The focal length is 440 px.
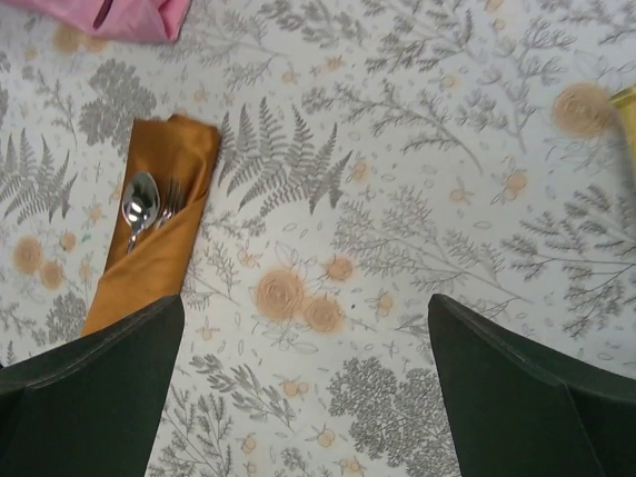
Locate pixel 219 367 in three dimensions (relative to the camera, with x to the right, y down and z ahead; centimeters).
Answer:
(-8.6, 11.2, 37.6)

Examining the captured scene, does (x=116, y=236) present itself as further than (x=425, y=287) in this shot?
Yes

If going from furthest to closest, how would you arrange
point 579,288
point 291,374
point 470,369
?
point 291,374
point 579,288
point 470,369

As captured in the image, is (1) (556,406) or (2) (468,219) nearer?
(1) (556,406)

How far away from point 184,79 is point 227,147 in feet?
0.280

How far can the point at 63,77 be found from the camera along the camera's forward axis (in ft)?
1.509

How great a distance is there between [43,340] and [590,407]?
0.497 m

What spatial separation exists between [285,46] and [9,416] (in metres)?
0.379

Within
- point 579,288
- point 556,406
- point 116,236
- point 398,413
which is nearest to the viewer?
point 556,406

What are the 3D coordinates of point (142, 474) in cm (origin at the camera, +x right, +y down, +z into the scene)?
(-4.7, 6.3, 11.3)

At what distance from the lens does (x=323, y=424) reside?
345mm

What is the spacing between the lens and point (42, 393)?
0.232 ft

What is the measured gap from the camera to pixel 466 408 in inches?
4.50

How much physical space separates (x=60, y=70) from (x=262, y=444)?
43.3 cm

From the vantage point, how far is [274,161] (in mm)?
379

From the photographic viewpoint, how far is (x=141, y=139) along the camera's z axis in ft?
1.299

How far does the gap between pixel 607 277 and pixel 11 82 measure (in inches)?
23.88

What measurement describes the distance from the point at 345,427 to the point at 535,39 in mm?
327

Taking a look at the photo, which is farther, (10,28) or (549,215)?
(10,28)

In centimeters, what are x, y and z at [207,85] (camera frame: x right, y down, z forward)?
(-10.3, -14.3, 40.6)

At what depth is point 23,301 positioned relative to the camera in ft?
1.469

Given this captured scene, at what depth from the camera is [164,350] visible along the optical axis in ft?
0.423

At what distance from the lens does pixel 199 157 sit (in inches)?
14.90
